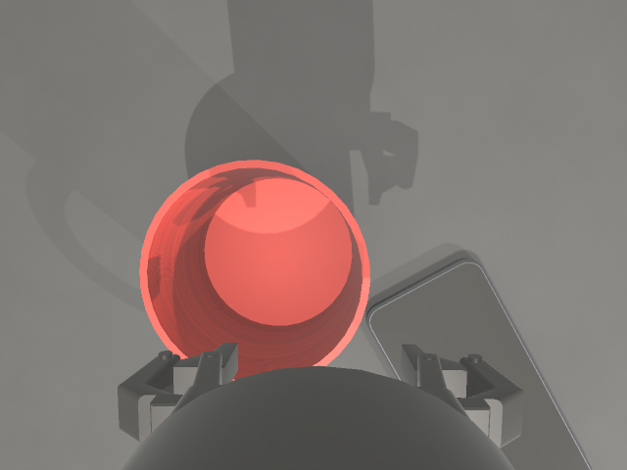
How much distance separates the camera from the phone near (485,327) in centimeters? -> 24.0
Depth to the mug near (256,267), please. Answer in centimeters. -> 24.7
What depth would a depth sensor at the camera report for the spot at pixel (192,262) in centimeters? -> 22.5
